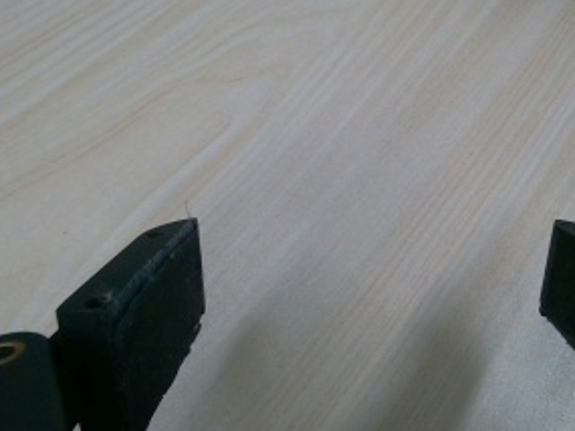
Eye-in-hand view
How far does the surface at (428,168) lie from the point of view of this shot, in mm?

141 mm

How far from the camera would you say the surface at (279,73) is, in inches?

6.4 in

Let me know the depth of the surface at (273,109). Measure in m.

0.156 m

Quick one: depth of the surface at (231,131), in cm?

15.3 cm

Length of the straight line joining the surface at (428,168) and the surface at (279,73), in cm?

6.6 cm

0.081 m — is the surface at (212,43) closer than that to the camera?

nope

